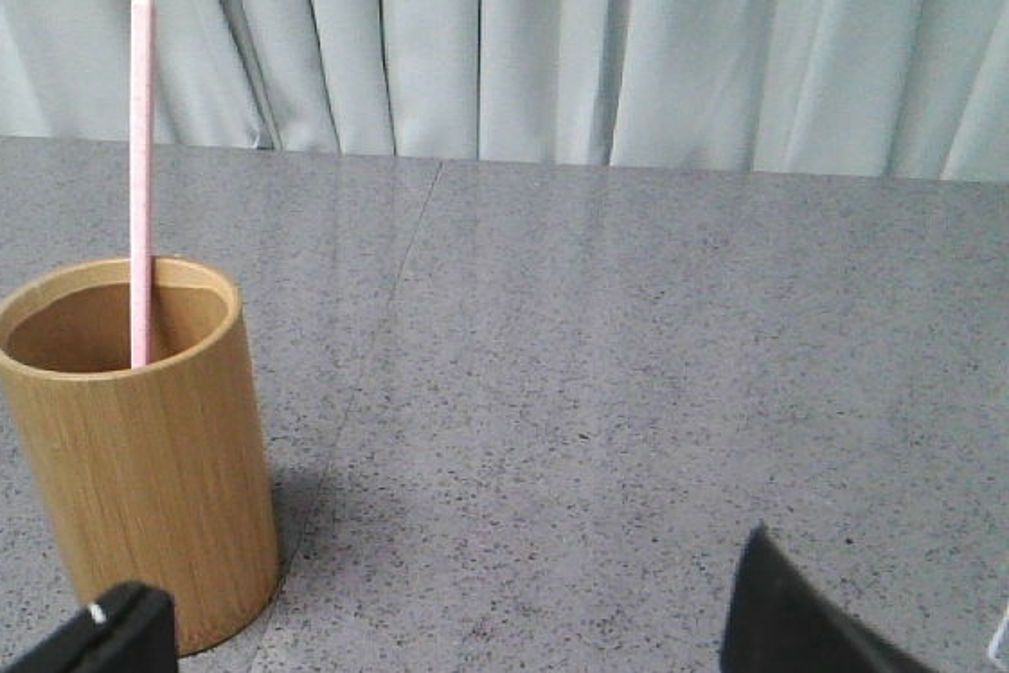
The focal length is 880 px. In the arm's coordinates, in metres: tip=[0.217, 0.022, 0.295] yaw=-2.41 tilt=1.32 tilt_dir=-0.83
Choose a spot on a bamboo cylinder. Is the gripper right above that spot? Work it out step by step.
Bamboo cylinder: pixel (148, 454)
Where the gripper would land: below the image
Error right in the image ≈ -0.097 m
Error up in the image ≈ 0.145 m
Image right, in the arm's axes = (cos(yaw), sin(yaw)) = (cos(-2.41), sin(-2.41)) = (-0.744, -0.668)
Image up, in the arm's axes = (-sin(yaw), cos(yaw)) = (0.668, -0.744)
Move = error right × image right + error up × image up = -0.097 × (-0.744, -0.668) + 0.145 × (0.668, -0.744) = (0.169, -0.043) m
Target = tip + move = (0.217, 0.022) + (0.169, -0.043) = (0.386, -0.021) m
Distance to move = √(0.169² + (-0.043)²) = 0.174 m
Lined up (within 0.02 m)? 0.174 ≥ 0.02, so no
